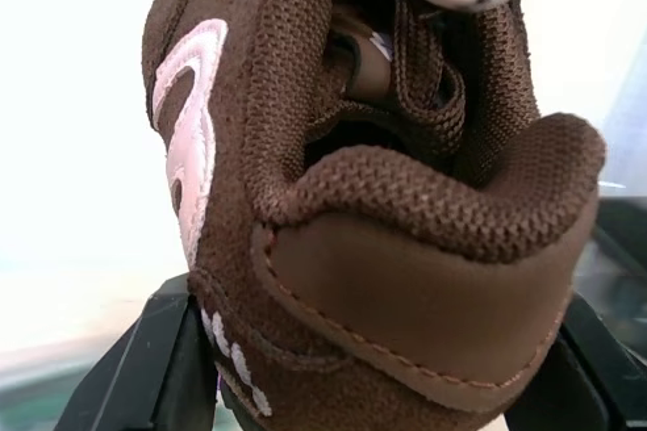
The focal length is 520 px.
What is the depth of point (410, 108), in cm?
7.3
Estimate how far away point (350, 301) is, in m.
0.058
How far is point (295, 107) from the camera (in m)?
0.065
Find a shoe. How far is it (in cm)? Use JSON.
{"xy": [384, 212], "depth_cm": 5.3}
